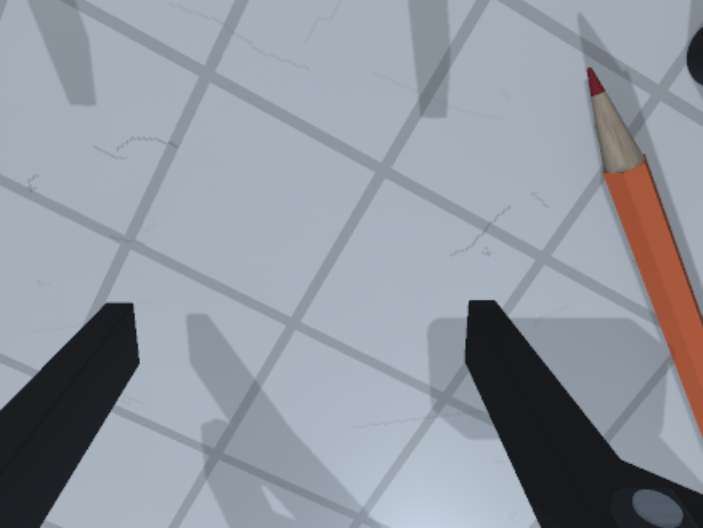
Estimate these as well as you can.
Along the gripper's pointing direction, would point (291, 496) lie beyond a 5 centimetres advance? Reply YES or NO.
NO

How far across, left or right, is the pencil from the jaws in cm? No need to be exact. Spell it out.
Right by nine centimetres

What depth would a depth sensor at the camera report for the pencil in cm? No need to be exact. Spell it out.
Thirteen centimetres

